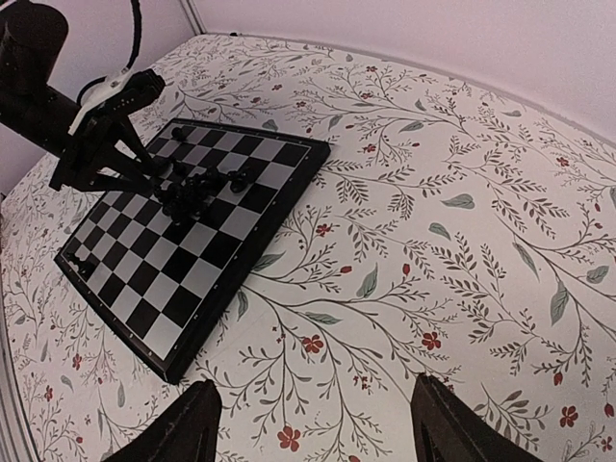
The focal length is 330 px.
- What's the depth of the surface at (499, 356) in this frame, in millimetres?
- It's 201mm away.
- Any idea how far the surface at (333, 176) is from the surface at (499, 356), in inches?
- The distance is about 9.1in.
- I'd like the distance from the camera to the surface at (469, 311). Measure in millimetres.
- 227mm from the camera.
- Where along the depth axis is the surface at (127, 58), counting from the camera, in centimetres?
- 71.8cm from the camera.
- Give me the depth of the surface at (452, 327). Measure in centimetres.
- Looks like 22.3cm.
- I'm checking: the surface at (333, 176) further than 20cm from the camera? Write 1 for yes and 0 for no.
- 1
